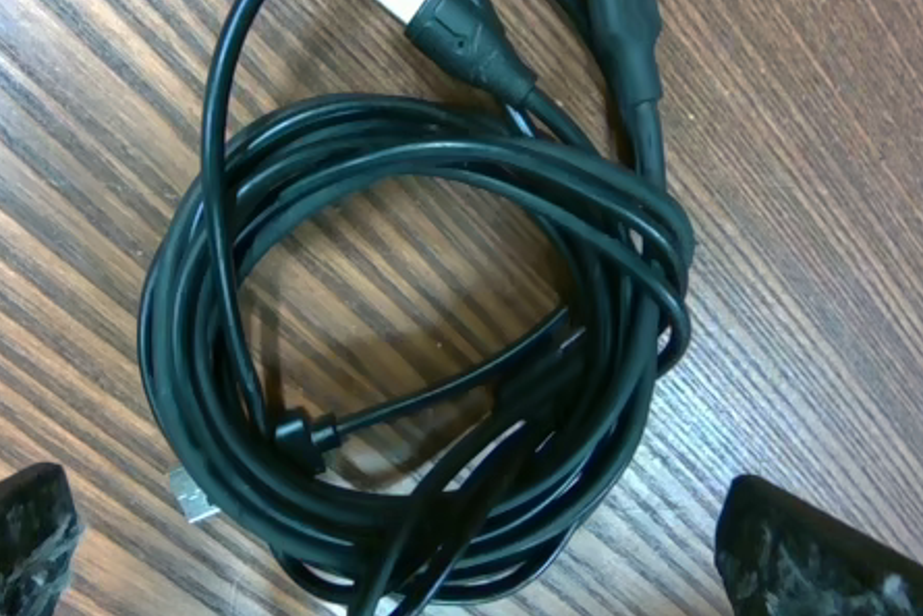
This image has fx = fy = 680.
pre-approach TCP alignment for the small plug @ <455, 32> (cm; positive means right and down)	[1.0, -5.8]
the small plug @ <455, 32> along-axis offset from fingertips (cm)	4.9
